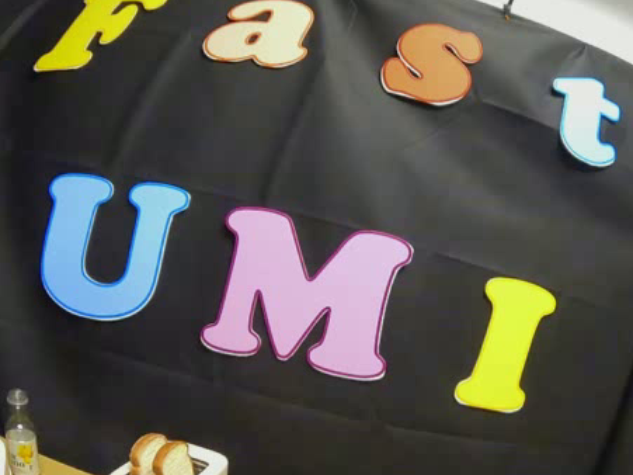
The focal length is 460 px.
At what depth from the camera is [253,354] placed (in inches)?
32.18

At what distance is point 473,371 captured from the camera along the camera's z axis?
81.0 centimetres

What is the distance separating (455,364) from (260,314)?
0.39m

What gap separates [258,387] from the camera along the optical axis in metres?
0.81

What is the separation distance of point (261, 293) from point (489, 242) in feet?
1.51

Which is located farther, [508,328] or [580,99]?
[580,99]

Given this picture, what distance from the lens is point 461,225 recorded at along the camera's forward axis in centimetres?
87.0

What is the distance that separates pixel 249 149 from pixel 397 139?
298mm

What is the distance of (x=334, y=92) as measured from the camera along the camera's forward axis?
2.966 feet

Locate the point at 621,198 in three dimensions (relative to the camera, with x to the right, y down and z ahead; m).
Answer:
(0.707, -0.140, 0.907)

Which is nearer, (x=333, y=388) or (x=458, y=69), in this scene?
(x=333, y=388)

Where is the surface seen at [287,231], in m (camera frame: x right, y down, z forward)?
(-0.056, -0.015, 0.857)

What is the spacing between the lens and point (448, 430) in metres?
0.79

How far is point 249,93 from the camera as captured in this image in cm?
90.6

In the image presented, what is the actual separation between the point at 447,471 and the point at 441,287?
1.405ft

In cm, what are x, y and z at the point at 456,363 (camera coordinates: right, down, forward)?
(26.8, 27.4, 81.3)

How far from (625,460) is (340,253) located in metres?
0.82

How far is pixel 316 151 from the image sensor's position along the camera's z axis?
2.903 feet

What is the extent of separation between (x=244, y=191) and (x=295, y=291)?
24.0 centimetres

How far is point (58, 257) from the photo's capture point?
825mm

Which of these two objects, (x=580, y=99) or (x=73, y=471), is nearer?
(x=73, y=471)
